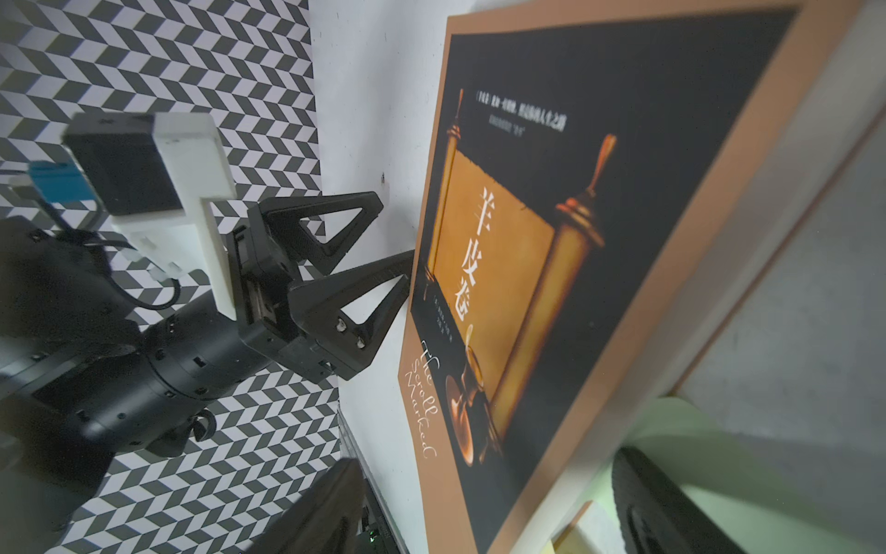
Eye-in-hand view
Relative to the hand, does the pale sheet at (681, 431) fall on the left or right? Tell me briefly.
Right!
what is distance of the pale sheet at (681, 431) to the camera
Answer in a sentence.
That's 79 mm.
